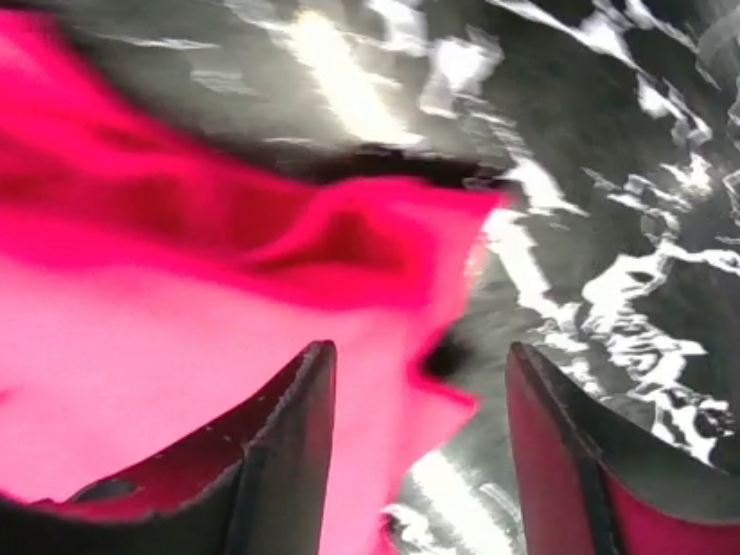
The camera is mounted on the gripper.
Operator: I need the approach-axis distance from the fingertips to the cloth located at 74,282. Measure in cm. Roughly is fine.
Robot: 5 centimetres.
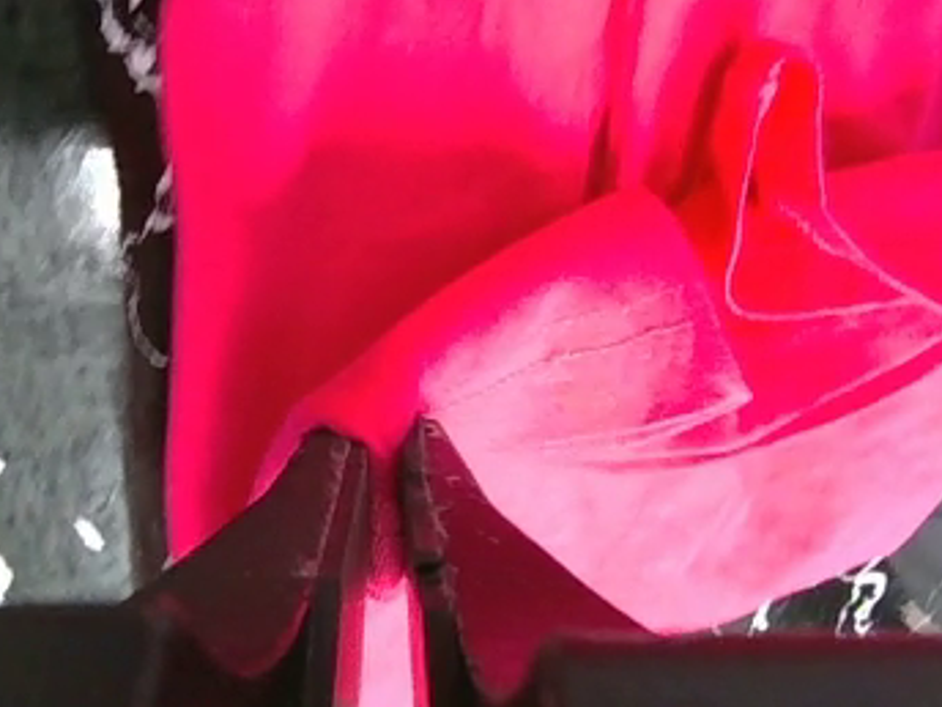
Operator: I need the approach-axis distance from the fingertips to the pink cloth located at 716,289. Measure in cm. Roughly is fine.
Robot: 5 centimetres.
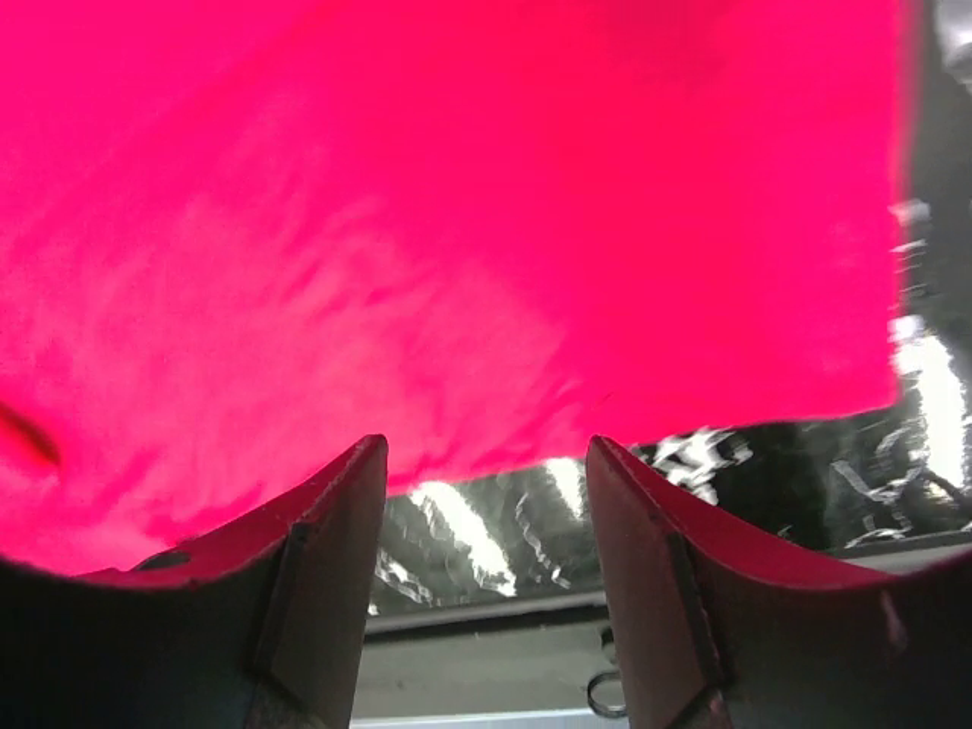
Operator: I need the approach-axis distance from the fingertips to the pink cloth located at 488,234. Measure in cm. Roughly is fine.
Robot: 10 centimetres.
